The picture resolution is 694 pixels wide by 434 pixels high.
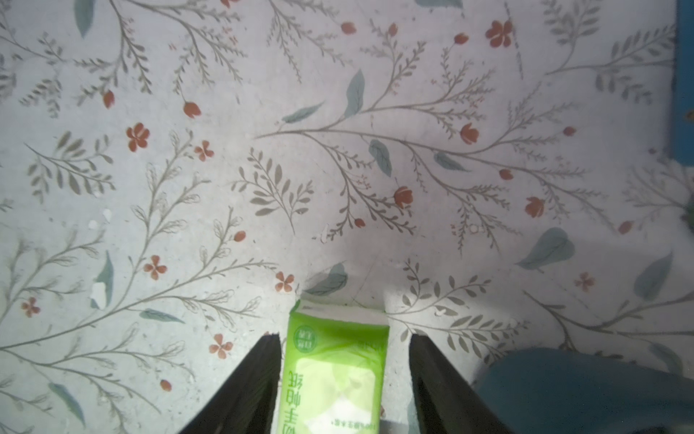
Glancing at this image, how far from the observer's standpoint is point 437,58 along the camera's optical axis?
151 millimetres

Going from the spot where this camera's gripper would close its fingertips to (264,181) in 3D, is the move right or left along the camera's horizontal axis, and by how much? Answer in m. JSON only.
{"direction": "left", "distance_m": 0.051}

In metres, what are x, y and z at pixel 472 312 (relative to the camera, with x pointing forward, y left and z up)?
(0.145, -0.077, -0.056)

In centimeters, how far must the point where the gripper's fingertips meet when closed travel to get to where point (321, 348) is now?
3.0

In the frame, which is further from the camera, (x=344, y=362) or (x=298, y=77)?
(x=298, y=77)

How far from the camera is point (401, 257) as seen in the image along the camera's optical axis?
0.15 metres

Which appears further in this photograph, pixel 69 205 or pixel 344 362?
pixel 69 205

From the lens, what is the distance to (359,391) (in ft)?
0.39

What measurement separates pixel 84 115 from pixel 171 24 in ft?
0.26

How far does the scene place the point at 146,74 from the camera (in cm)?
15.9

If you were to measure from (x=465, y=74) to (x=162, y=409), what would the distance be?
272 millimetres

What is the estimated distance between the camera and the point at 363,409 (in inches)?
4.64

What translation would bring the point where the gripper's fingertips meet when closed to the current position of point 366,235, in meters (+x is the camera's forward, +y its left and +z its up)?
(0.054, -0.013, 0.038)

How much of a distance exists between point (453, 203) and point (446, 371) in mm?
96

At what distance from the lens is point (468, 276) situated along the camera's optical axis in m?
0.14

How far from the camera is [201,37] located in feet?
0.52

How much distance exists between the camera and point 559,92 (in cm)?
14.6

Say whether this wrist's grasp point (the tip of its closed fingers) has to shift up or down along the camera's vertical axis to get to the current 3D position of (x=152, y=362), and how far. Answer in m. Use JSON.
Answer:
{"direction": "down", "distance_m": 0.038}

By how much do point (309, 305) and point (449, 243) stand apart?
90mm

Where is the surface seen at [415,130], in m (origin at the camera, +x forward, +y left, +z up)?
(0.150, -0.044, 0.047)

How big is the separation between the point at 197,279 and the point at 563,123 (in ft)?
0.80

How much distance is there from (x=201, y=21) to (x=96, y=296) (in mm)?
180

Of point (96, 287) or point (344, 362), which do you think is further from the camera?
point (96, 287)

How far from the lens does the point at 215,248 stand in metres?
0.15

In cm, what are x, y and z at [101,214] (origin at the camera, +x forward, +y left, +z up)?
(15.8, 15.8, -0.1)
